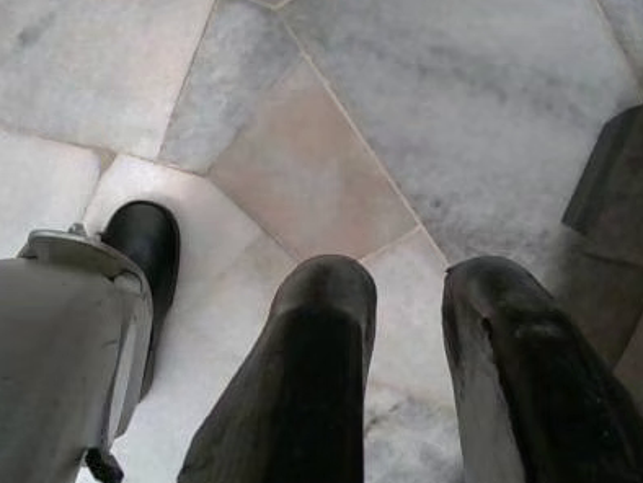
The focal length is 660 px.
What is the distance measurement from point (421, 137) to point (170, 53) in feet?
0.838

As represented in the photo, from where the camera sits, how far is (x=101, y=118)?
622 mm

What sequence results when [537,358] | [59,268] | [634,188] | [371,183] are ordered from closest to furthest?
[537,358] < [59,268] < [634,188] < [371,183]

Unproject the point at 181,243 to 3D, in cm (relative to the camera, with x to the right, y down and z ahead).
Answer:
(-13.5, 0.3, 64.1)

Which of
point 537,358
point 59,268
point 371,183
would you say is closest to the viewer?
point 537,358

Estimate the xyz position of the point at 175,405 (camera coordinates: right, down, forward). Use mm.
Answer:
(-143, 161, 648)

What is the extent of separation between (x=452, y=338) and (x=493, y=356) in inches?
1.05

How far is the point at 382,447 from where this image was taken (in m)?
0.680

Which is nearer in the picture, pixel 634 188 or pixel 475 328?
pixel 475 328

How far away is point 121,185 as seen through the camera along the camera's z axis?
629mm

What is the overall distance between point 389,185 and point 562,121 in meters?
0.200

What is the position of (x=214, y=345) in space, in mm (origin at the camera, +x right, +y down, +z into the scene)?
(-105, 103, 651)

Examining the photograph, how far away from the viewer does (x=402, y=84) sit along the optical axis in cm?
65.3

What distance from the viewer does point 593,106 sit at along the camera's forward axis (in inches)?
26.91

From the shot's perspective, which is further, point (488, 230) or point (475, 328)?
point (488, 230)

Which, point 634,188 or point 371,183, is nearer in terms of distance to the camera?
point 634,188

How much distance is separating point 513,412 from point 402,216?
0.605 meters

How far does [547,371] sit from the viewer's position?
66 mm

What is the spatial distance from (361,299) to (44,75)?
1.995ft

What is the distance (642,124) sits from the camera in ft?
1.944

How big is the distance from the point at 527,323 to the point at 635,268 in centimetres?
50.4

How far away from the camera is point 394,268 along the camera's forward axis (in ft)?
2.191

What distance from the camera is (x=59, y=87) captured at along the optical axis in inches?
24.23
